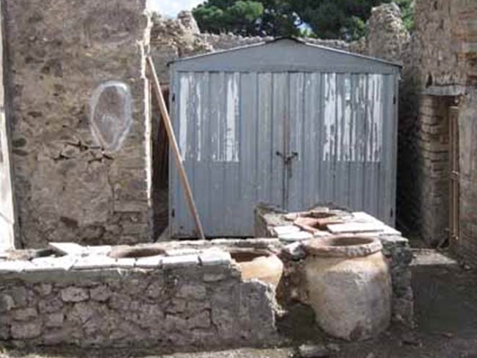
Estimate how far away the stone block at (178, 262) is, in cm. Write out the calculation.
Opposite edges: (161, 262), (198, 259)
Real size: about 28.6 cm
Apparent size = sqrt((198 - 161)^2 + (262 - 259)^2) = 37 px
Focal length: about 740 px
Distance from the camera = focal length * real size / apparent size = 740 * 28.6 / 37 = 572.0 cm
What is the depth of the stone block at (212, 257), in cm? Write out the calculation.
Opposite edges: (199, 258), (230, 257)
Real size: about 24.2 cm
Apparent size = sqrt((230 - 199)^2 + (258 - 257)^2) = 31 px
Distance from the camera = focal length * real size / apparent size = 740 * 24.2 / 31 = 577.7 cm
